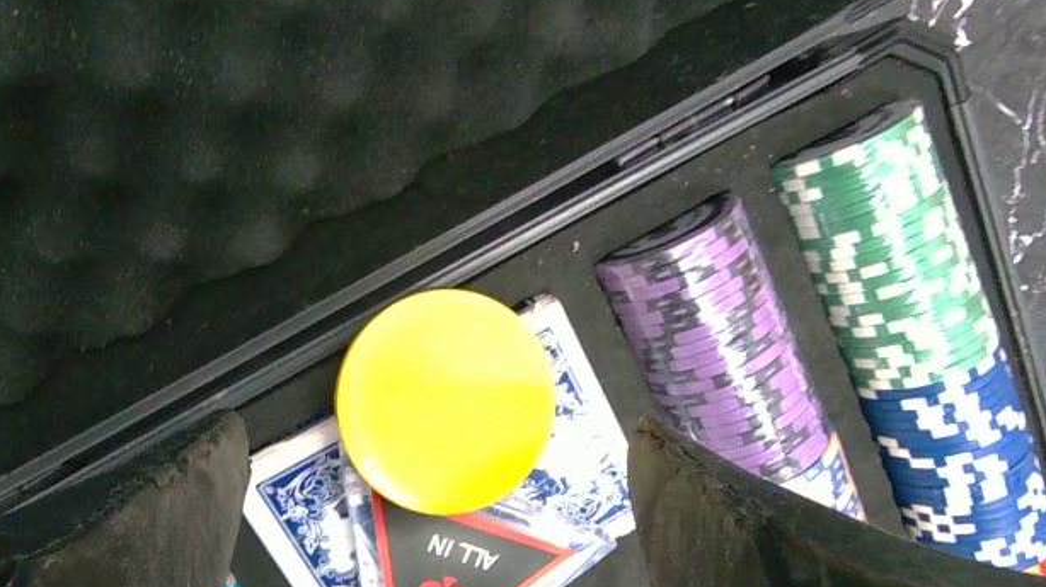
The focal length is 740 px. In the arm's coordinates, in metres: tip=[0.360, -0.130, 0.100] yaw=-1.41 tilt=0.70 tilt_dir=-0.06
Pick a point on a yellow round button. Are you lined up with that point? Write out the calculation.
Yellow round button: pixel (447, 387)
Where the gripper would land if lowered straight down: (424, 406)
Gap right in the picture ≈ 0.006 m
Gap up in the picture ≈ 0.003 m
Picture right, in the arm's axes = (cos(yaw), sin(yaw)) = (cos(-1.41), sin(-1.41)) = (0.160, -0.987)
Picture up, in the arm's axes = (-sin(yaw), cos(yaw)) = (0.987, 0.160)
Move = gap right × picture right + gap up × picture up = 0.006 × (0.160, -0.987) + 0.003 × (0.987, 0.160) = (0.004, -0.005) m
New position = tip + move = (0.360, -0.130) + (0.004, -0.005) = (0.364, -0.135) m
Distance to move = √(0.004² + (-0.005)²) = 0.006 m
Lined up (within 0.02 m)? 0.006 < 0.02, so yes
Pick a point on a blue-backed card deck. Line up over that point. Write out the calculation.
Blue-backed card deck: pixel (297, 511)
Where the gripper would land if lowered straight down: (424, 406)
Gap right in the picture ≈ -0.029 m
Gap up in the picture ≈ -0.028 m
Picture right, in the arm's axes = (cos(yaw), sin(yaw)) = (cos(-1.41), sin(-1.41)) = (0.160, -0.987)
Picture up, in the arm's axes = (-sin(yaw), cos(yaw)) = (0.987, 0.160)
Move = gap right × picture right + gap up × picture up = -0.029 × (0.160, -0.987) + (-0.028) × (0.987, 0.160) = (-0.032, 0.024) m
New position = tip + move = (0.360, -0.130) + (-0.032, 0.024) = (0.328, -0.106) m
Distance to move = √((-0.032)² + 0.024²) = 0.040 m
Already lined up (within 0.02 m)? 0.040 ≥ 0.02, so no
